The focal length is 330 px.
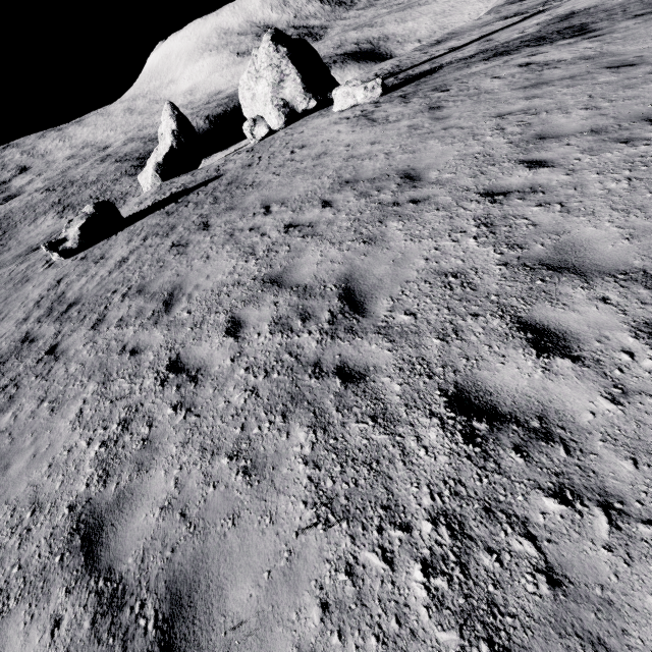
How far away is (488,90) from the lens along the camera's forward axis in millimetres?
10070

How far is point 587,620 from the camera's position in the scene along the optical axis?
184cm

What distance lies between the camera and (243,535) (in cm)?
281

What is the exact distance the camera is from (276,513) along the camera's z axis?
9.35 feet

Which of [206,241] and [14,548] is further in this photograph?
[206,241]

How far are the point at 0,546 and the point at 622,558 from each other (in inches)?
224

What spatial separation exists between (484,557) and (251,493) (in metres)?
1.97

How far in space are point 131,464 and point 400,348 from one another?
3399 mm

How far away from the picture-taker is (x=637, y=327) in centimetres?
295

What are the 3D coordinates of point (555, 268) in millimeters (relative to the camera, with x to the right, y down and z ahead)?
(2667, -668, 3785)

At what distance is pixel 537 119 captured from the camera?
6961 millimetres

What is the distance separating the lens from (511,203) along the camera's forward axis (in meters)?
5.04

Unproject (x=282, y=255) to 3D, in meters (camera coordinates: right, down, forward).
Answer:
(-0.86, -1.40, 6.46)

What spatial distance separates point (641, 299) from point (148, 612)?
517 centimetres

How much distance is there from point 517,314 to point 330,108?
24.8 metres

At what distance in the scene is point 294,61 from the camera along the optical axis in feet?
77.5

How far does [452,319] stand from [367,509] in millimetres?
2238

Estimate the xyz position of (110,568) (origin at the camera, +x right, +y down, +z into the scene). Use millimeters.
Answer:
(-1967, 2218, 2977)

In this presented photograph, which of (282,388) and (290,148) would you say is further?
(290,148)

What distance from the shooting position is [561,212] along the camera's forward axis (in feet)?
14.7

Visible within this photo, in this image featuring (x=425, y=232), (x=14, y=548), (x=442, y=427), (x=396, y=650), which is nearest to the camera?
(x=396, y=650)

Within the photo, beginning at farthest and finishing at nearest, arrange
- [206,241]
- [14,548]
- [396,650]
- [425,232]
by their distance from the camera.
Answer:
1. [206,241]
2. [425,232]
3. [14,548]
4. [396,650]

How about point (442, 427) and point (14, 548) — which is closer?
point (442, 427)
